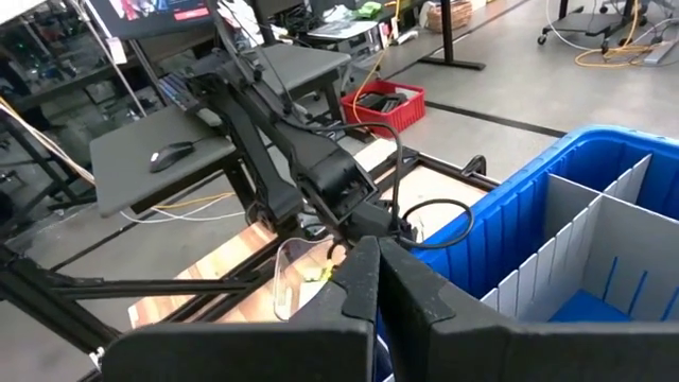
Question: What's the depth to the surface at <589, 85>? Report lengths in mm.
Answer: 2399 millimeters

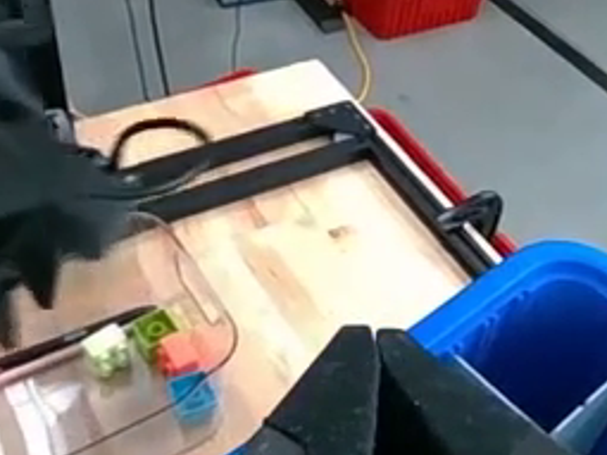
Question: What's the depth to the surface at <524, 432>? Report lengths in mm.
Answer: 73 millimeters

